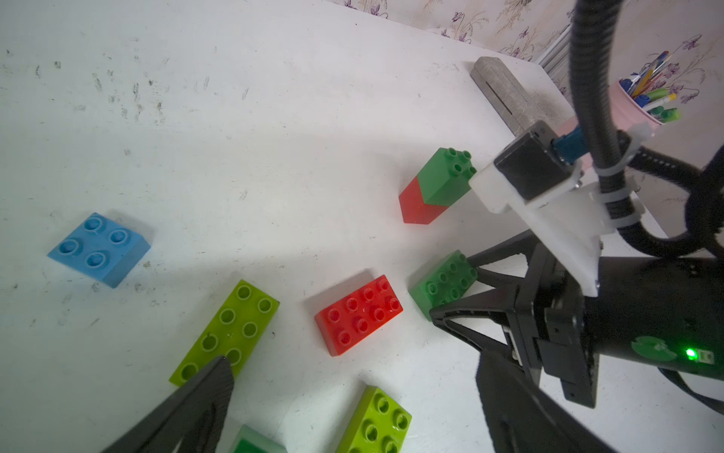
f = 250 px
Give the depth of the surface at 556,312 relative to the camera. (in cm) Reply in plain English. Seen from the camera, the surface at 556,312 lies at a depth of 14 cm.
Kindly provide the distance between the surface at 556,312 and the surface at 341,290. (in cm) Reply in plain English. The estimated distance from the surface at 341,290 to the surface at 556,312 is 15 cm.
Looking at this photo, what's the depth of the surface at 396,420 (cm)? Reply in plain English. The surface at 396,420 appears at a camera distance of 17 cm.
What's the camera's distance to the surface at 86,335 (cm)? Reply in plain English. From the lens, the surface at 86,335 is about 15 cm away.
I'd like to know the distance between the surface at 396,420 and the surface at 551,230. (in cm) Reply in plain English. The direct distance between the surface at 396,420 and the surface at 551,230 works out to 14 cm.
Depth to the surface at 341,290, please. (in cm) Reply in plain English. In camera coordinates, the surface at 341,290 has a depth of 22 cm.
What is the distance between the camera and the surface at 607,391 (cm)? Reply in plain English. In camera coordinates, the surface at 607,391 has a depth of 27 cm.
the depth at the surface at 441,435 (cm)? Reply in plain English. Along the camera's viewing axis, the surface at 441,435 is 20 cm out.
